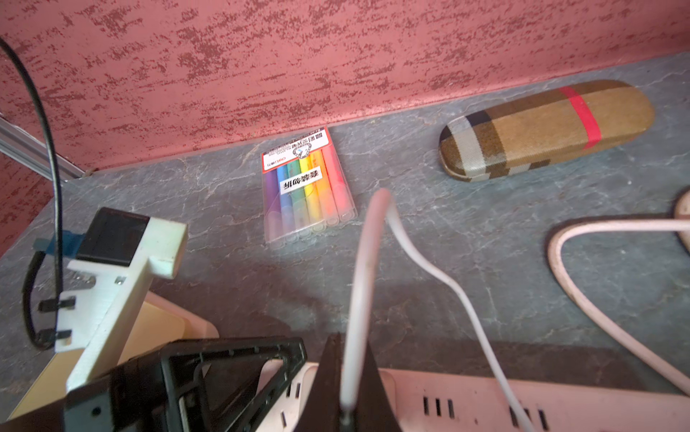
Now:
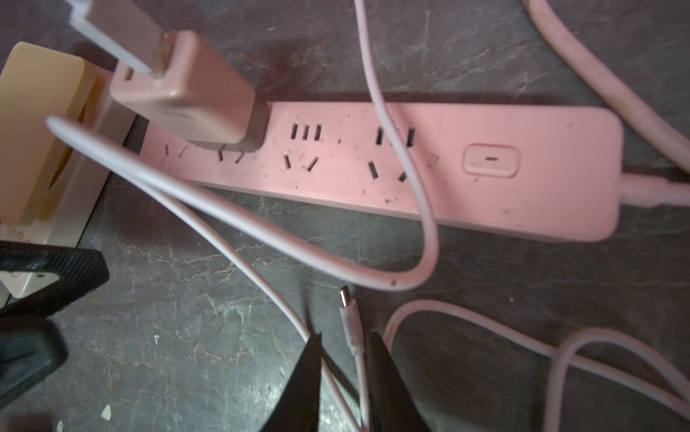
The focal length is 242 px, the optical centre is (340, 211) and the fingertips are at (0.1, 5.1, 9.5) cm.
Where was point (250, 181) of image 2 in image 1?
out of view
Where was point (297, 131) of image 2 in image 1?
[429, 406]
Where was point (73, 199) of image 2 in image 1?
out of view
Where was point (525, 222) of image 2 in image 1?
out of view
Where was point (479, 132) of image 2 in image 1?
out of view
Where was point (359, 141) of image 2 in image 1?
[495, 422]
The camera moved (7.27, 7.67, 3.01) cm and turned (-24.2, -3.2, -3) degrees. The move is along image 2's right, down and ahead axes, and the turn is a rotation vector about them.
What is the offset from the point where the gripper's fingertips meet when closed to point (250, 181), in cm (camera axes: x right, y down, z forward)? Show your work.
Match in image 1: out of view, so can't triangulate
Depth ≈ 12.2 cm
Right of the camera = (x - centre x) * depth / focal length = (250 - 340) * 12.2 / 242 = -4.5 cm
Down from the camera = (y - centre y) * depth / focal length = (181 - 211) * 12.2 / 242 = -1.5 cm
From the fingertips = (right, down, depth) - fingertips = (-4.5, -1.5, 12.2) - (0.1, 5.1, 9.5) = (-4.6, -6.6, 2.7) cm
Between the fingers? no
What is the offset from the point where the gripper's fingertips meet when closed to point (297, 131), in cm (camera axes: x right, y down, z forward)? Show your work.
Match in image 1: (429, 406)
Lens distortion: small, but non-square pixels can throw off triangulation
Depth ≈ 11.8 cm
Right of the camera ≈ -2.1 cm
Down from the camera ≈ -3.6 cm
From the fingertips = (right, down, depth) - fingertips = (-2.1, -3.6, 11.8) - (0.1, 5.1, 9.5) = (-2.2, -8.7, 2.3) cm
Between the fingers? no
